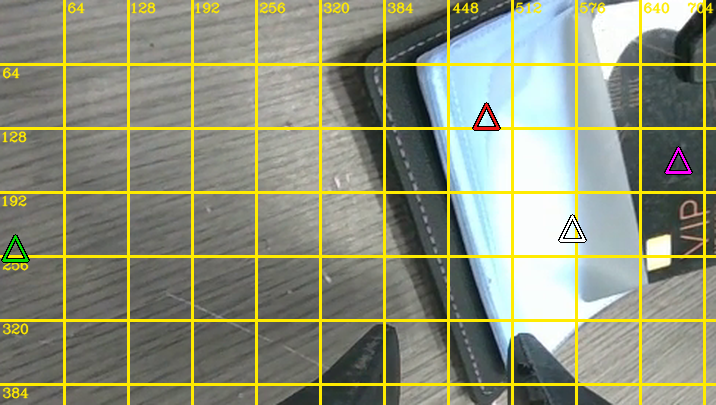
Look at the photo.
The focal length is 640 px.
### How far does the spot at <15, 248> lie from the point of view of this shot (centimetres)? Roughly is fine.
12 cm

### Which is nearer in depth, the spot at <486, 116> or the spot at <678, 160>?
the spot at <486, 116>

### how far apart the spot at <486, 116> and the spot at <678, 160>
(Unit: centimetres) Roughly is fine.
7 cm

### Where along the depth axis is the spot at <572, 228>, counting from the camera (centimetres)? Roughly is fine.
17 cm

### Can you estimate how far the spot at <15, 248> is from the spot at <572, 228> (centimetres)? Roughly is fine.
13 cm

